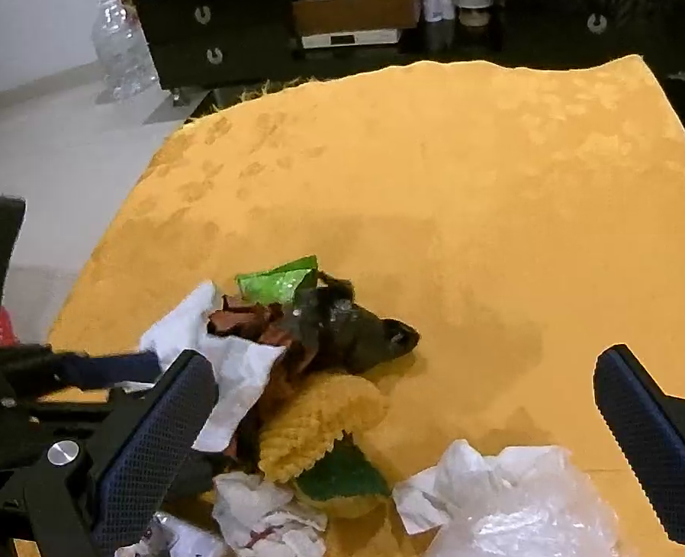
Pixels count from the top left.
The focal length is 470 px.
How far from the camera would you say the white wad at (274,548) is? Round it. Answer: 19cm.
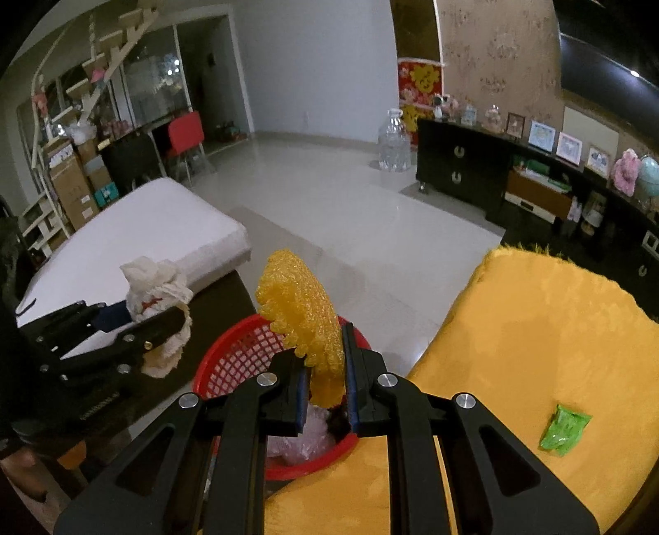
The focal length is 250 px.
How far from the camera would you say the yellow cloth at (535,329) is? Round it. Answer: 25cm.
